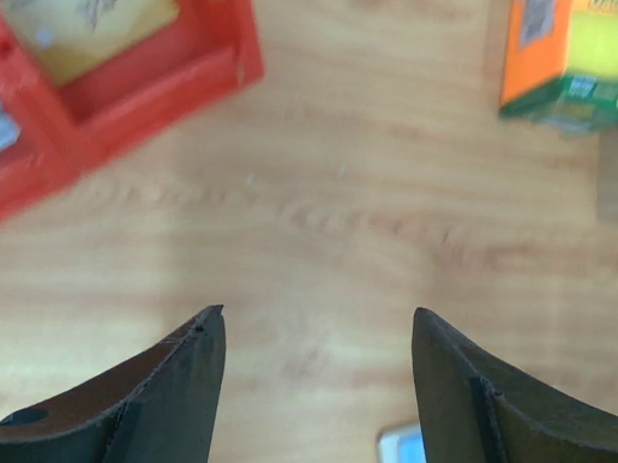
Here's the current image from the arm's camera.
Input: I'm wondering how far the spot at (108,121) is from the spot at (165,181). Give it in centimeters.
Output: 6 centimeters
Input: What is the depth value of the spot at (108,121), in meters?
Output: 0.27 meters
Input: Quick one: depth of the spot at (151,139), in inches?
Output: 13 inches
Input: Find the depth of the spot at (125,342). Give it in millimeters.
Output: 319 millimeters
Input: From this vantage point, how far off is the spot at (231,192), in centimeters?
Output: 34 centimeters
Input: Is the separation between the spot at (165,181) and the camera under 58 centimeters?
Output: yes
